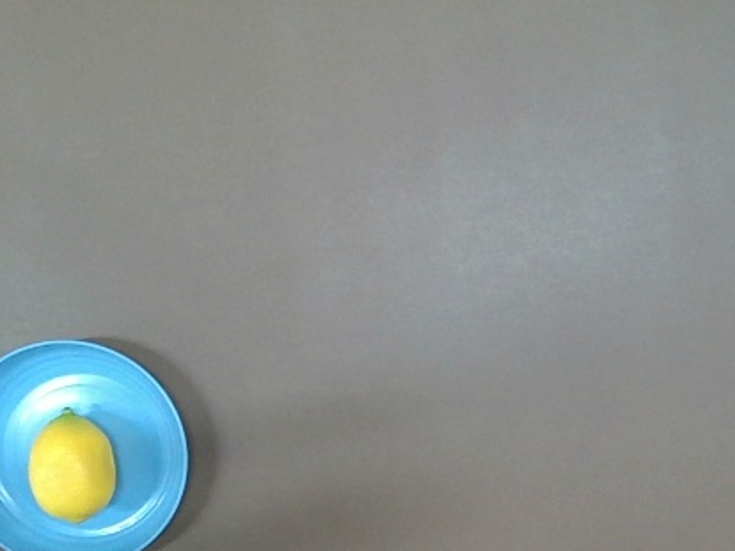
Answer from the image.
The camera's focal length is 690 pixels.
The depth of the blue plate located at [41, 379] is 59.0 cm.
For the lemon located at [70, 459], the width is 7.8 cm.
